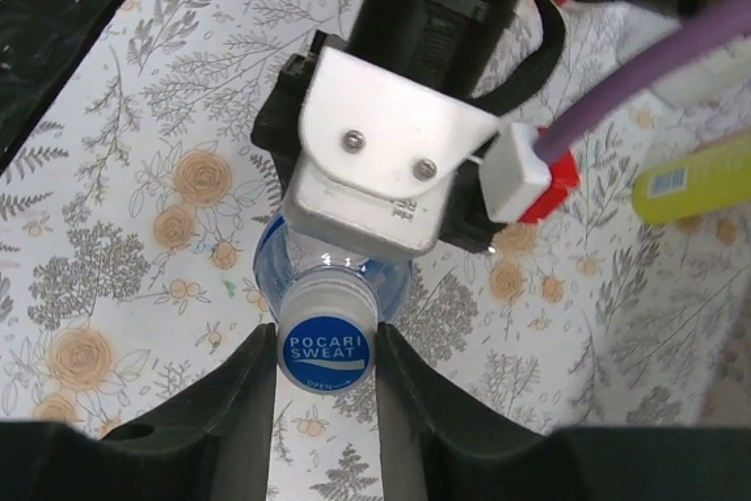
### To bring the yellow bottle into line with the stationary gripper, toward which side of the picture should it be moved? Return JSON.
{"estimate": "left"}

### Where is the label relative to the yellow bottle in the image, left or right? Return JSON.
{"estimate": "left"}

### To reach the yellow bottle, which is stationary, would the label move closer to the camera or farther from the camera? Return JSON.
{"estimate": "farther"}

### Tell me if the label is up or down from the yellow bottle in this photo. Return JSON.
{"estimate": "down"}

